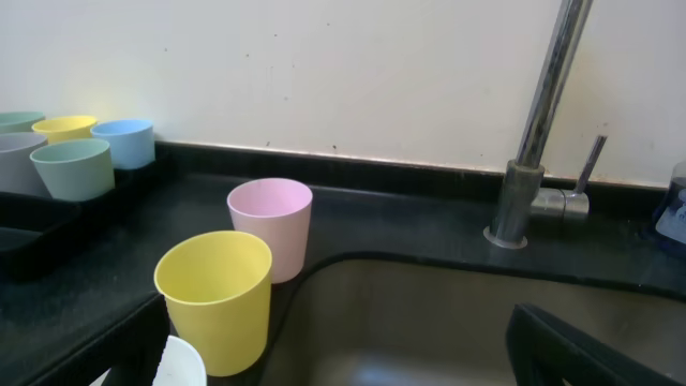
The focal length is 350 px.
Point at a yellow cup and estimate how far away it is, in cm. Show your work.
Pixel: (212, 282)
Edges: (198, 236), (255, 361)
Span in pixels = √((255 - 198)² + (361 - 236)²) = 137 px
Physical span ≈ 10.0 cm
Distance from the camera = focal length × physical span / span in pixels = 350 × 10.0 / 137 = 25.5 cm
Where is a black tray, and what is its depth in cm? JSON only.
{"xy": [32, 214], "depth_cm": 39.0}
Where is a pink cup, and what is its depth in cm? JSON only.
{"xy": [270, 202], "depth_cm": 36.3}
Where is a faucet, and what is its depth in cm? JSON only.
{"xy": [525, 199], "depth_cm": 37.5}
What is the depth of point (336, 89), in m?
0.464
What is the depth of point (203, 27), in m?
0.453
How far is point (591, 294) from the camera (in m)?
0.366
